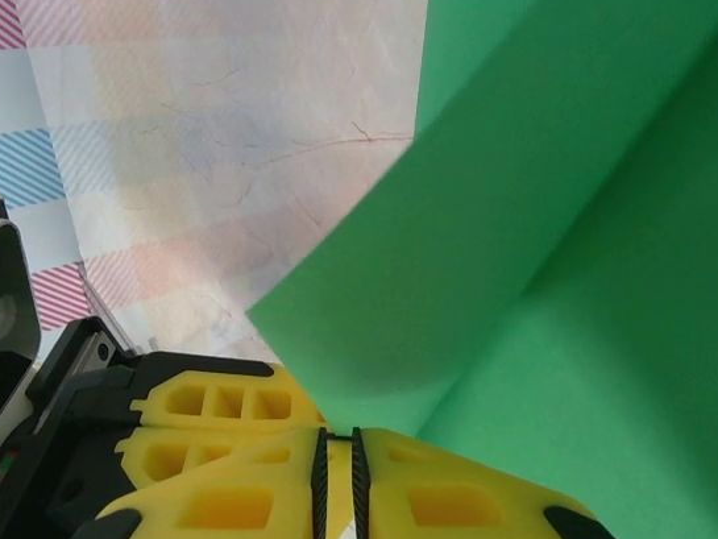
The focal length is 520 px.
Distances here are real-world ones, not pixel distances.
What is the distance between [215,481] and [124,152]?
0.994 feet

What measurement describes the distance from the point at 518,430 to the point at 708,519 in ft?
0.119

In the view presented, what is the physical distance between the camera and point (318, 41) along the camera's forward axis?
5.44 inches

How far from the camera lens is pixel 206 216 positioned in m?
0.242

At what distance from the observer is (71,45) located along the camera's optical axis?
1.153 feet

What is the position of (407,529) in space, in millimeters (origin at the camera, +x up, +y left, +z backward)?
(-29, -5, -59)

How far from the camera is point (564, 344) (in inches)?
4.00

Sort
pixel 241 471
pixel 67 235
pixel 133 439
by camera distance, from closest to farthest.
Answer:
pixel 241 471 → pixel 133 439 → pixel 67 235

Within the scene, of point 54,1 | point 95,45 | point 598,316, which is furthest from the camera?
point 54,1

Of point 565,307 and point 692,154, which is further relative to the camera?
point 565,307

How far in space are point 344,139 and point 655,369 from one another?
9.2cm

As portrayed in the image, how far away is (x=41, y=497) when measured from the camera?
122 mm

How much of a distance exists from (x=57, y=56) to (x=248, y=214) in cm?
31.9

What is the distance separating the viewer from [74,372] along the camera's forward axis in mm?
160

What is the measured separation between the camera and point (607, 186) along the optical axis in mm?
88

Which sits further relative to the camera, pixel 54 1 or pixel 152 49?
pixel 54 1

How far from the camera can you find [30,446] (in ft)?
0.424

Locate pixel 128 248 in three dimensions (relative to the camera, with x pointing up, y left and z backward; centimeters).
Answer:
(1.6, 17.9, -39.2)

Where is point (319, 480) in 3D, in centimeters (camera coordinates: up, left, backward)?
(-3.2, 0.6, -7.9)

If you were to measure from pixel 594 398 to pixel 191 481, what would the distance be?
2.97 inches

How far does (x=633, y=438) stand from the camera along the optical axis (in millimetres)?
99

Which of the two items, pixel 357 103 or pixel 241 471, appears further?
pixel 357 103
